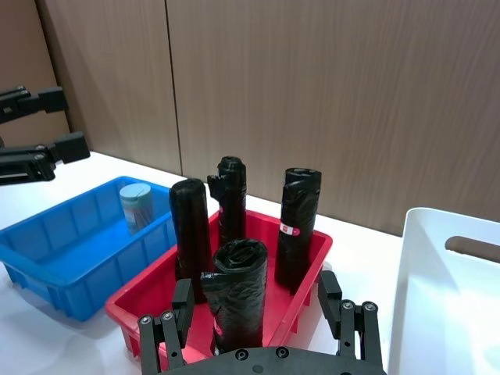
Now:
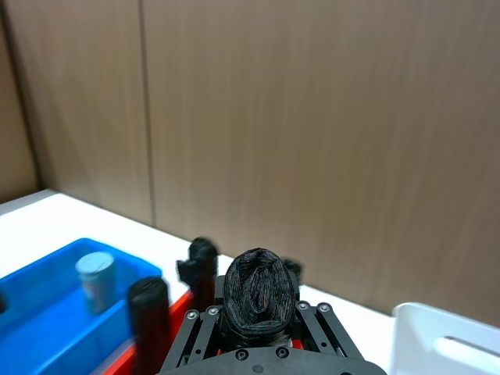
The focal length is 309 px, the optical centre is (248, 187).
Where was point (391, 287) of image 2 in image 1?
[405, 210]
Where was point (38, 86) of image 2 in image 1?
[70, 49]
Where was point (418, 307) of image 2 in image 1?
[427, 209]
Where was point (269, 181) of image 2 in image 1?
[288, 118]
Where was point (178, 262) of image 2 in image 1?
[209, 177]
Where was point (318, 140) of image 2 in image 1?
[333, 71]
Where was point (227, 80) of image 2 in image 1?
[246, 23]
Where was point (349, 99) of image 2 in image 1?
[361, 27]
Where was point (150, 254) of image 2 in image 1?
hidden
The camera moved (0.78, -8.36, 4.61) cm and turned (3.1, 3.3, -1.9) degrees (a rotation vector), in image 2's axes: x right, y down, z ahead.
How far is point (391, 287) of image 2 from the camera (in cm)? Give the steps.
Match in image 1: (405, 210)
Lens distortion: small
Without the rotation = (405, 210) rotated by (-3.1, -3.3, 1.9) degrees = (383, 231)
Shift in y = 231 - 287 = -56 px
Pixels from centre = 231 - 187 = 44 px
Depth = (focal length · move down - pixels from centre · move ahead) / shift = (309 · (-8.36) - 44 · 4.61) / (-56) = (-2583.24 - 202.84) / (-56) = -2786.08 / (-56) = 49.8 cm
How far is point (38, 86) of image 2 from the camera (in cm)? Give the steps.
Match in image 1: (70, 49)
Lens distortion: small
Without the rotation = (70, 49) rotated by (-3.1, -3.3, 1.9) degrees = (55, 58)
Shift in y = 58 - 86 = -28 px
Pixels from centre = 58 - 187 = -129 px
Depth = (focal length · move down - pixels from centre · move ahead) / shift = (309 · (-8.36) - (-129) · 4.61) / (-28) = (-2583.24 - (-594.69)) / (-28) = -1988.55 / (-28) = 71.0 cm
